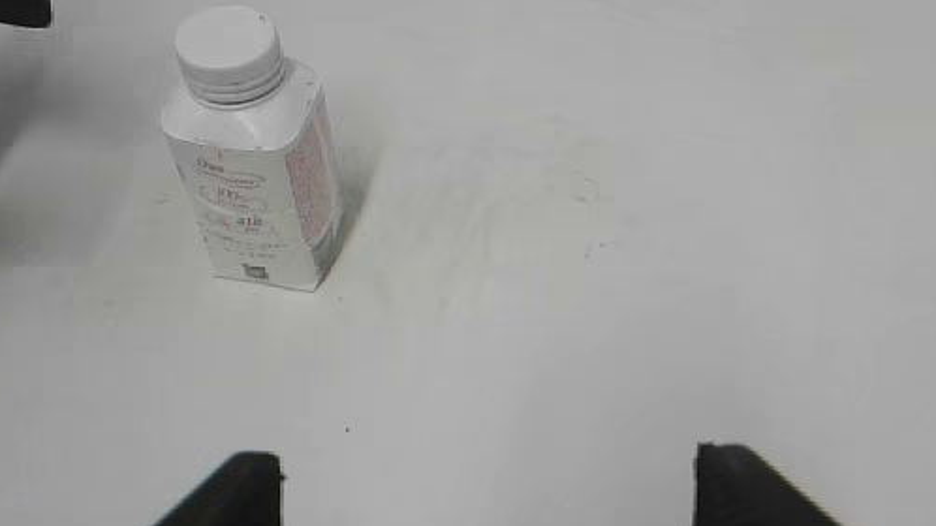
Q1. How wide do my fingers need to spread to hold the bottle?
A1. 6.4 cm

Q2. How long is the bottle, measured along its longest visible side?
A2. 12.5 cm

